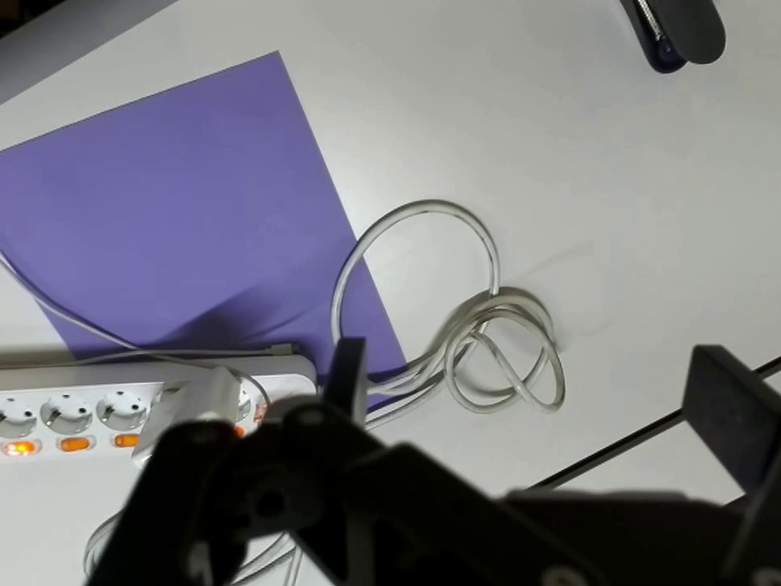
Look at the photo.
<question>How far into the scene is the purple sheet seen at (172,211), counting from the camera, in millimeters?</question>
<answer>476 millimeters, roughly.</answer>
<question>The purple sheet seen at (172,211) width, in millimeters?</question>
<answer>I'd say 247 millimeters.</answer>
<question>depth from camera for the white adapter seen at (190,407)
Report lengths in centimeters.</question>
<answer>Its depth is about 44.7 centimeters.</answer>
